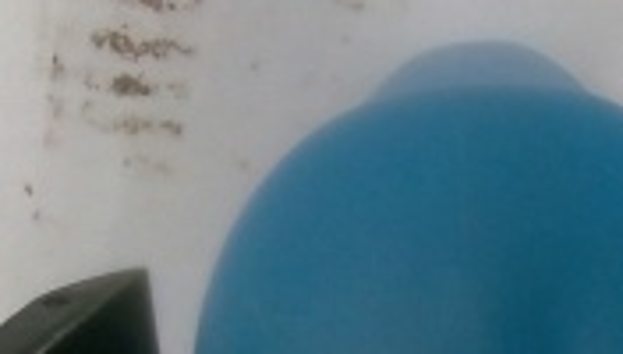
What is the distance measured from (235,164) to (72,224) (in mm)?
53

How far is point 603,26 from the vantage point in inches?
7.87

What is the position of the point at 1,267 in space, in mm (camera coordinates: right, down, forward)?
(-92, 28, 247)

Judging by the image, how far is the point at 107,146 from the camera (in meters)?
0.233

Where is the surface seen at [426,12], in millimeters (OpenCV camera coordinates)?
(31, -43, 209)

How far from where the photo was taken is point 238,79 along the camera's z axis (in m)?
0.222

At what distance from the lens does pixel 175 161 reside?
0.754 feet

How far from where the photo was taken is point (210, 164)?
22.8 centimetres

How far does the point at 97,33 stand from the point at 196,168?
4.4 cm

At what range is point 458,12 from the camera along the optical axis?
0.680ft

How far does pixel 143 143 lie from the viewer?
23.1 cm

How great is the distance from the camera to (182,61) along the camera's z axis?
0.225m

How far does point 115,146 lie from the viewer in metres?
0.233

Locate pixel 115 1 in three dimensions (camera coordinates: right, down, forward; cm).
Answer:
(-5.1, -4.6, 22.6)
